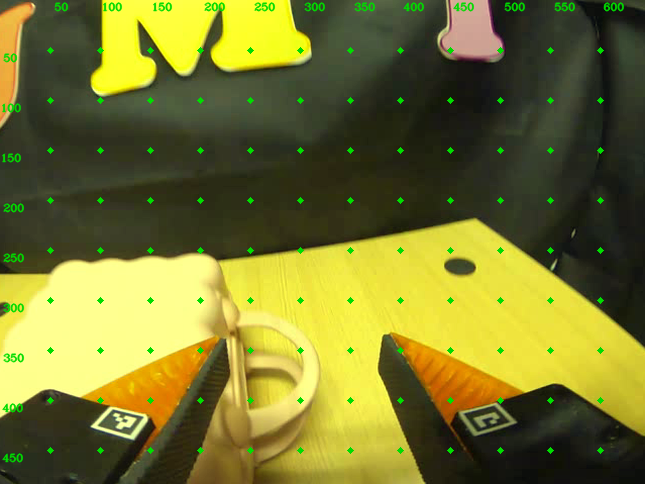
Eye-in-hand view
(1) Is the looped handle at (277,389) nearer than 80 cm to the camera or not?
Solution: yep
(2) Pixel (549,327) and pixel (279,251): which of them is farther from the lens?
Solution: pixel (279,251)
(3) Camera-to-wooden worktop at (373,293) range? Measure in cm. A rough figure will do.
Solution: 45
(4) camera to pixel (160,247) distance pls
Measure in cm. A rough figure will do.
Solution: 49
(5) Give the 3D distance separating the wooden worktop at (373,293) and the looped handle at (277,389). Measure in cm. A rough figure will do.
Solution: 21
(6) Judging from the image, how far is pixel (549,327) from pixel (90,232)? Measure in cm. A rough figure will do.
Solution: 73
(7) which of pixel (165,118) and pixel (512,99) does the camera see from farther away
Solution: pixel (512,99)
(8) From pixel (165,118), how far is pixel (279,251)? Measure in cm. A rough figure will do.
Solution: 30
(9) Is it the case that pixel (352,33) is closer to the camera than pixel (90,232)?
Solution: yep
